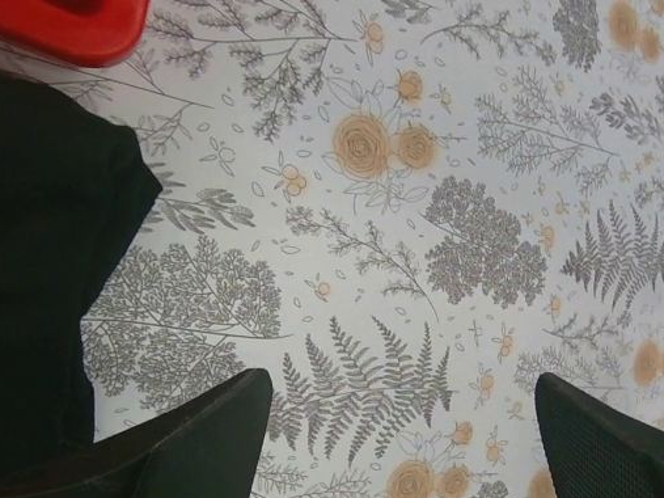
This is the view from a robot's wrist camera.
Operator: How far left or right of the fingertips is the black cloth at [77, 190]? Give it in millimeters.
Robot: left 133
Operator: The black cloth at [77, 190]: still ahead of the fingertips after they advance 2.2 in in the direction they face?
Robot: Yes.
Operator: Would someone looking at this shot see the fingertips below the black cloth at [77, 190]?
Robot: Yes.
